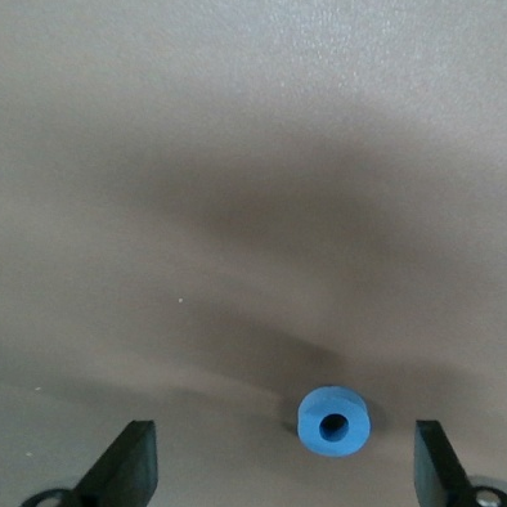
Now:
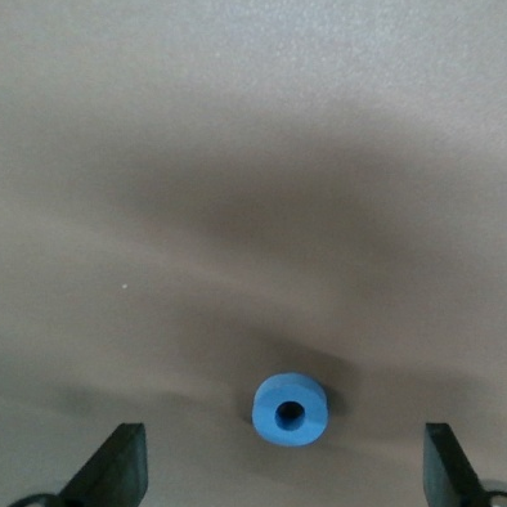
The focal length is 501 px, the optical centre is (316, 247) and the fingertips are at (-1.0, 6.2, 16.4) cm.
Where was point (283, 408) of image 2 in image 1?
[327, 420]
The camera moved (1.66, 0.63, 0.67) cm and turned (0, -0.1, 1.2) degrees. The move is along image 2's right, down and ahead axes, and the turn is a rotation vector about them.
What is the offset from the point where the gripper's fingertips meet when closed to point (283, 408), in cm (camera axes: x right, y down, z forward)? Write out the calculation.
In image 1: (327, 420)
Lens distortion: small
Corrected for the turn = (327, 420) rotated by (0, 0.1, -1.2) degrees = (331, 420)
Shift in x = 331 - 283 = 48 px
Pixels from centre = 331 - 316 = 15 px
Depth = (focal length × move right - pixels from centre × move ahead) / shift = (501 × 1.66 - 15 × 0.67) / 48 = (831.66 - 10.05) / 48 = 821.61 / 48 = 17.1 cm
Right of the camera = (x - centre x) × depth / focal length = (283 - 316) × 17.1 / 501 = -1.1 cm
Down from the camera = (y - centre y) × depth / focal length = (408 - 247) × 17.1 / 501 = 5.5 cm
Offset = (right, down, depth) - fingertips = (-1.1, 5.5, 17.1) - (-1.0, 6.2, 16.4) = (-0.1, -0.7, 0.7) cm
Is that point where the fingertips would close? maybe
